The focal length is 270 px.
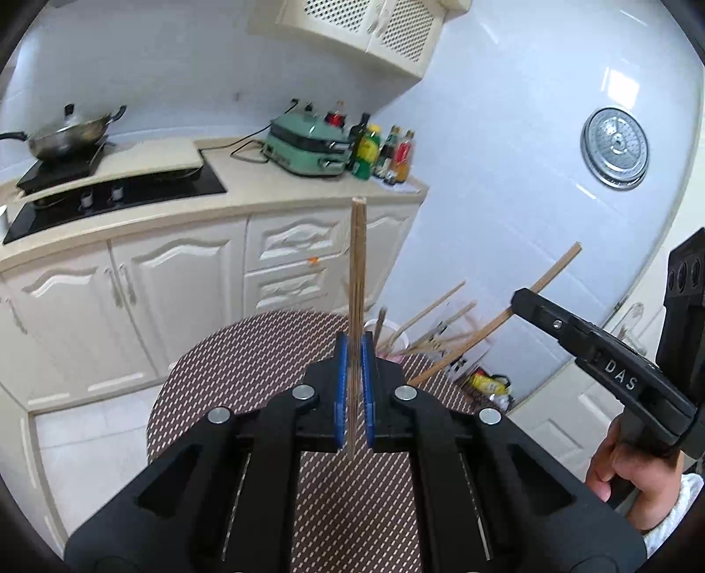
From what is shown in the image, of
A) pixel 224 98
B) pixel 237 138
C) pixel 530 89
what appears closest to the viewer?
pixel 530 89

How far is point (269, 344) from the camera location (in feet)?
1.53

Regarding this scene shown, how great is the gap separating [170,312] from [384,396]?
865 millimetres

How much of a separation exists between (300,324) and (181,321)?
0.53 meters

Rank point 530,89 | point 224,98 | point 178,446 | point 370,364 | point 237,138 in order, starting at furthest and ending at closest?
1. point 237,138
2. point 224,98
3. point 530,89
4. point 370,364
5. point 178,446

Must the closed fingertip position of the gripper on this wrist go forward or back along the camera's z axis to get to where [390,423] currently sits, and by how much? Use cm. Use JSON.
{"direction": "back", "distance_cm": 6.3}

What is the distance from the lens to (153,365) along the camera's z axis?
0.77 meters

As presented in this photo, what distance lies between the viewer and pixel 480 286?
108.6 centimetres

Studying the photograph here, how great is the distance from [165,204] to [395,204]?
858mm

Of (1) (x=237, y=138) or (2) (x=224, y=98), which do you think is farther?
(1) (x=237, y=138)

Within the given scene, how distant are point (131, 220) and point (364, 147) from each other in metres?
0.88

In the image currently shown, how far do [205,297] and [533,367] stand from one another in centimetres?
129.9

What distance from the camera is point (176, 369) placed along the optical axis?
14.12 inches

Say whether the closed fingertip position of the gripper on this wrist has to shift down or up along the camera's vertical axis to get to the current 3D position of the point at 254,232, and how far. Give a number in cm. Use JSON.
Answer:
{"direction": "up", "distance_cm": 15.0}

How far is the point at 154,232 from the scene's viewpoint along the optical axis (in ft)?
1.77

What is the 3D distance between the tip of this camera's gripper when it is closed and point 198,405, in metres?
0.35

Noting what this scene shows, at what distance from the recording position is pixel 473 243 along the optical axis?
3.533ft

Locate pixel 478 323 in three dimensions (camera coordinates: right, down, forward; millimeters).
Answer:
(563, 234, 1119)

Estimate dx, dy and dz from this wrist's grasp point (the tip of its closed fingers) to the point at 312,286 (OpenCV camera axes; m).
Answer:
(-0.169, 0.025, 0.982)

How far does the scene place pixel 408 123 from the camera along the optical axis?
3.813 feet

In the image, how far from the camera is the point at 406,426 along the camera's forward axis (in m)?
0.07

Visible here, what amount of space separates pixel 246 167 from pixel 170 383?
0.77m

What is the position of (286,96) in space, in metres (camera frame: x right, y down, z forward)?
(-0.304, -0.797, 1.029)

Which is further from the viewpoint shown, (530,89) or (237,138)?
(237,138)

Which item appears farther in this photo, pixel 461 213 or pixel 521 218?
pixel 461 213

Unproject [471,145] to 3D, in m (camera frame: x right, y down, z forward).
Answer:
(0.489, -0.523, 0.971)

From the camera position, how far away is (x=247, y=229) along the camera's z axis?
29.03 inches
